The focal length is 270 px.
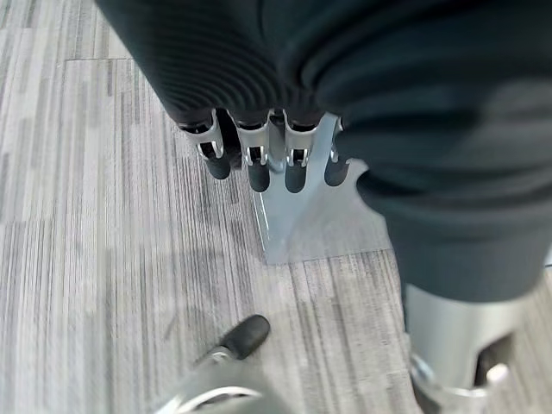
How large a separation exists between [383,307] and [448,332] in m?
0.638

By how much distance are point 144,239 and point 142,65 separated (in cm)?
59.3

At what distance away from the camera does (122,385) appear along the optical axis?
0.518 meters

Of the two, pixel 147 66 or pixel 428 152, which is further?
pixel 147 66

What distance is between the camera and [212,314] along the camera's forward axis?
1.898 feet

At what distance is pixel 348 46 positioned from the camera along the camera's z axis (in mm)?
53

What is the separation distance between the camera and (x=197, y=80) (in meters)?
0.079

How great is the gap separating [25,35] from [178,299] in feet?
2.674

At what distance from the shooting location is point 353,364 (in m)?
0.593

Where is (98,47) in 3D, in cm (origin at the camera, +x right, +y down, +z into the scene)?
(-48.9, -47.0, 71.5)

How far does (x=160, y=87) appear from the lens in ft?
0.274

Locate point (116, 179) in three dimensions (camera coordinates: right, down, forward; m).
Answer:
(-0.383, -0.099, 0.627)

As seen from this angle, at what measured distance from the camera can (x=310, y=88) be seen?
0.066 metres

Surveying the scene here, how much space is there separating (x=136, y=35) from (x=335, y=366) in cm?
65.2

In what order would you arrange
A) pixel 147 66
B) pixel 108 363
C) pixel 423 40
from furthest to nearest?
1. pixel 108 363
2. pixel 147 66
3. pixel 423 40

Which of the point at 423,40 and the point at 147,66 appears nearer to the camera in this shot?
the point at 423,40

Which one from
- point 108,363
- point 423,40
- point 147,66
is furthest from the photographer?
point 108,363

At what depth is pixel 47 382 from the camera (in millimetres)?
498

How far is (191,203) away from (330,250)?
34.8 cm

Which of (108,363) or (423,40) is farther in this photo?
(108,363)

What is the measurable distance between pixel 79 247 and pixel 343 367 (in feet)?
2.057

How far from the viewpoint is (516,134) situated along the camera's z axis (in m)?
0.044

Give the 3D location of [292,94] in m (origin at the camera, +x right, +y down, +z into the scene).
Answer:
(0.004, -0.040, 0.083)
